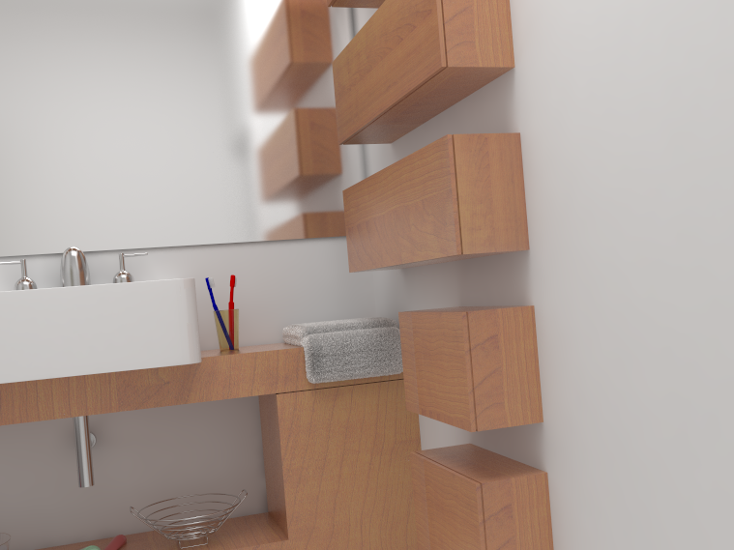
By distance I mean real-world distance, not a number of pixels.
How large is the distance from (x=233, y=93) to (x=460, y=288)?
1.10m

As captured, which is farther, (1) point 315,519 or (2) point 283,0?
(2) point 283,0

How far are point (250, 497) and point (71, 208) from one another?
1.06 m

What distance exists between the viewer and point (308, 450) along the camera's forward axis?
2451mm

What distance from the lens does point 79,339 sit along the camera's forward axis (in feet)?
6.94

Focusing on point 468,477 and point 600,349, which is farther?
point 468,477

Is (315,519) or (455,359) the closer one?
(455,359)

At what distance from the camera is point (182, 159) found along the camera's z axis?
273 cm

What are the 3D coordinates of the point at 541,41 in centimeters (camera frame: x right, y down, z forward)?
(34, -46, 167)

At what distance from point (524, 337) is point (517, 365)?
0.06 meters

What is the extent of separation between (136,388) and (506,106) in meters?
1.24

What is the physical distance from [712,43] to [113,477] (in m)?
2.14

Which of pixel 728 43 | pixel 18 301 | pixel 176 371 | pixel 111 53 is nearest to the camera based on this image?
pixel 728 43

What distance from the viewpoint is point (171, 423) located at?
8.86ft

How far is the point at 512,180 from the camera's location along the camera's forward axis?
1771mm

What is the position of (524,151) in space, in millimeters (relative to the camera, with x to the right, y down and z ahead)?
(326, -256, 1766)

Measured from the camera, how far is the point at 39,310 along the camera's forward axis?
2096mm

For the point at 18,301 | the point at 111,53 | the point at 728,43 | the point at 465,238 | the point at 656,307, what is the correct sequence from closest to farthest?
the point at 728,43 → the point at 656,307 → the point at 465,238 → the point at 18,301 → the point at 111,53

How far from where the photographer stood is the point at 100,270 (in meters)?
2.66

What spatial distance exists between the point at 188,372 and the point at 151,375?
0.10 metres

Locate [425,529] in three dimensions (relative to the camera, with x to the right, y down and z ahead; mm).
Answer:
(142, 612, 2045)

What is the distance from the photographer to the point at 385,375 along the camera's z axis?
8.21ft

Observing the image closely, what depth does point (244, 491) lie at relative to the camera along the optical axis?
2.75 metres
